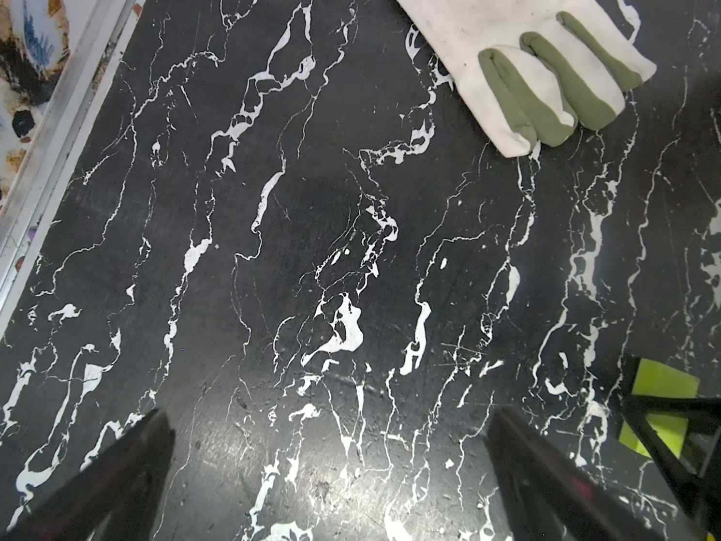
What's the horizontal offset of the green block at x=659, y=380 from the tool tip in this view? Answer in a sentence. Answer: Compared with the fingertips, the green block at x=659, y=380 sits off to the side by 22.9 cm right.
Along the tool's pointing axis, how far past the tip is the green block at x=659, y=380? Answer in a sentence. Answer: For the fingertips to be even with the green block at x=659, y=380, the arm must advance 10.1 cm.
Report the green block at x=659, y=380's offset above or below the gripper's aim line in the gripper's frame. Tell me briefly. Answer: The gripper should go 9.5 cm down.
